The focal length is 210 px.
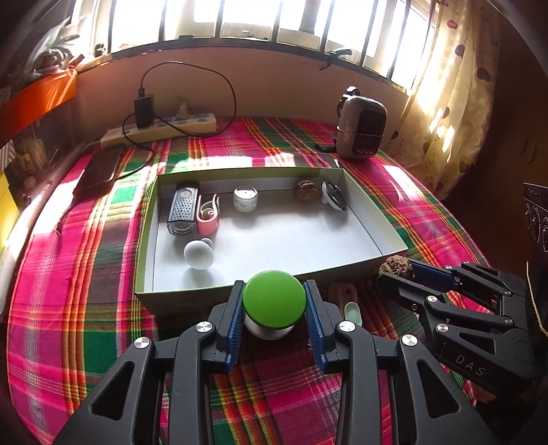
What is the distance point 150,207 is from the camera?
0.175 m

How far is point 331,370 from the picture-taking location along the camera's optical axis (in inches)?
2.59

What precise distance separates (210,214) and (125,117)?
0.448m

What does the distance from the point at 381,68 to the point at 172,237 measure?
80.3 cm

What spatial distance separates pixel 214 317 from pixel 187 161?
274 millimetres

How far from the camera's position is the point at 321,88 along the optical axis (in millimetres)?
482

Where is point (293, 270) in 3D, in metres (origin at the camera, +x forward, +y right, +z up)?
(0.189, 0.017, -0.034)

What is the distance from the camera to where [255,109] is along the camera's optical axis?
19.39 inches

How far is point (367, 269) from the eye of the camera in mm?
180

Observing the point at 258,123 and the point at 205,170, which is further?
the point at 258,123

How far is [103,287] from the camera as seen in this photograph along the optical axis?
14.0 cm

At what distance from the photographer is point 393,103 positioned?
0.561 m

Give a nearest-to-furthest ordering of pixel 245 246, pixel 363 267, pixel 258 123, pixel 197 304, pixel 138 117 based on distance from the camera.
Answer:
pixel 197 304
pixel 363 267
pixel 245 246
pixel 138 117
pixel 258 123

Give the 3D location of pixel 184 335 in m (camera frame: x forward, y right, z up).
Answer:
(0.071, -0.035, -0.041)

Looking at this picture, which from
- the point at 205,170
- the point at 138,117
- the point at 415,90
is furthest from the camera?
the point at 415,90

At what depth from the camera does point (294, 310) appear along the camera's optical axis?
3.95 inches

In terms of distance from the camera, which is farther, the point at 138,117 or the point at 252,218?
the point at 138,117

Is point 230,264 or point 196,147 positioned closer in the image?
point 230,264

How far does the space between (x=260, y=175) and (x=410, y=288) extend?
0.648ft

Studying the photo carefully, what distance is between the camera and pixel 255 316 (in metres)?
0.097

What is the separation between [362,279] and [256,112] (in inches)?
19.60

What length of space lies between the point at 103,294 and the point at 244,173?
19.8 cm

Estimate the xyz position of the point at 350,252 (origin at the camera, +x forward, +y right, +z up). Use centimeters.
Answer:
(21.6, 8.2, -2.1)
